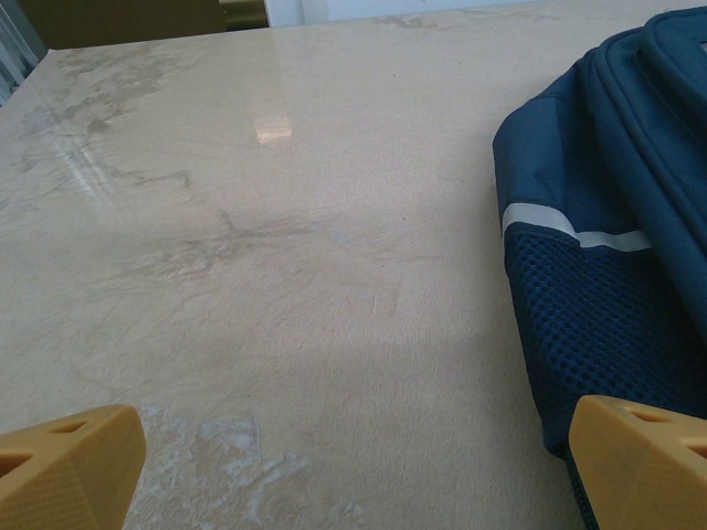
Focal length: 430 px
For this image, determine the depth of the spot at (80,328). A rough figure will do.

~19 centimetres.

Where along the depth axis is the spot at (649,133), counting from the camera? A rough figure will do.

~16 centimetres.

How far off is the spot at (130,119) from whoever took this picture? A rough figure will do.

~30 centimetres.

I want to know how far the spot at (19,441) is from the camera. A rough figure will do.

~7 centimetres.

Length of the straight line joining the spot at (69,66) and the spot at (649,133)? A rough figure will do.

~42 centimetres.

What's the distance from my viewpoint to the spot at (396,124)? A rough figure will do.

~27 centimetres.

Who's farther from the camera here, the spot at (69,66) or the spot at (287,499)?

The spot at (69,66).

